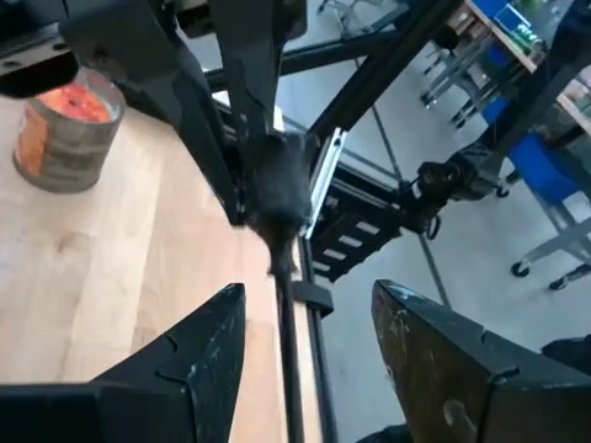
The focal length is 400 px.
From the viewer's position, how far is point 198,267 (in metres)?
0.400

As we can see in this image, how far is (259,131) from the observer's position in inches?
4.99

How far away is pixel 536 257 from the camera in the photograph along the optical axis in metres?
3.334

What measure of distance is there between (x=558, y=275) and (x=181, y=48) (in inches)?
159.24

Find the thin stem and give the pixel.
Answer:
[285,320]

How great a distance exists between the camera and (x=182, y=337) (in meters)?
0.071

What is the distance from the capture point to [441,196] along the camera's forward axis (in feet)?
2.190

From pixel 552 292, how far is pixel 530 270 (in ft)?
0.737

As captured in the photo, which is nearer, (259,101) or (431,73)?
(259,101)

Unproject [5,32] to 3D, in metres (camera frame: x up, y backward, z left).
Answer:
(0.062, -0.124, 0.095)

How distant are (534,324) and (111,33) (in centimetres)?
325.5

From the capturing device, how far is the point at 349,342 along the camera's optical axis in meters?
1.696

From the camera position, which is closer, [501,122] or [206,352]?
[206,352]

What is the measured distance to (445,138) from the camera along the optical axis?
410.9cm

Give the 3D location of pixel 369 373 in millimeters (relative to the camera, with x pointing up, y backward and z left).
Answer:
(-628, -1658, -304)

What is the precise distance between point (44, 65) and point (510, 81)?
14.171 ft

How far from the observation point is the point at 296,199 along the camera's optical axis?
0.130m

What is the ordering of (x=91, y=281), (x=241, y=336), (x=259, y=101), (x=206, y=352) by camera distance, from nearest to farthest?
(x=206, y=352) → (x=241, y=336) → (x=259, y=101) → (x=91, y=281)
